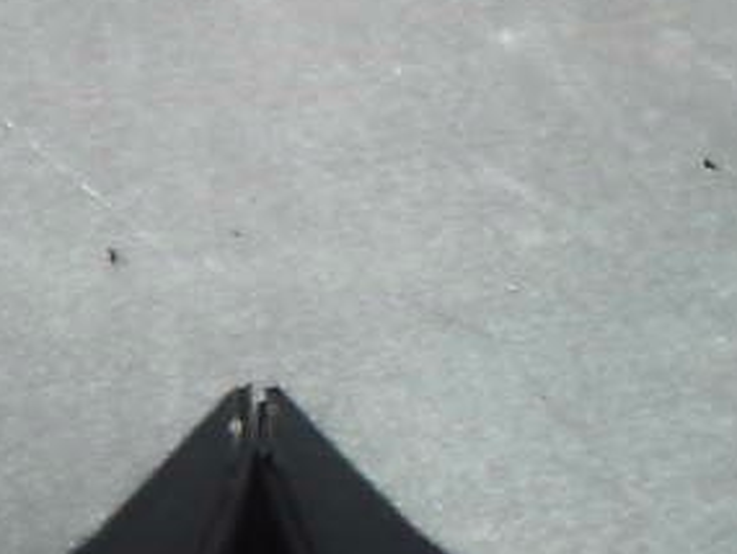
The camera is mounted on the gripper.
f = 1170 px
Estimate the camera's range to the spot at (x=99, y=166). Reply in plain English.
Roughly 281 mm.
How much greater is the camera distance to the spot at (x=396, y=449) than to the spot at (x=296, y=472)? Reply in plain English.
By about 122 mm.
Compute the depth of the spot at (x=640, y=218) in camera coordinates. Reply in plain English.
I'd say 282 mm.
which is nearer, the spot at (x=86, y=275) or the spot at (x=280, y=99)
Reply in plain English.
The nearer one is the spot at (x=86, y=275).
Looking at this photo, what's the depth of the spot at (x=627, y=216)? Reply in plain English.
It's about 283 mm away.
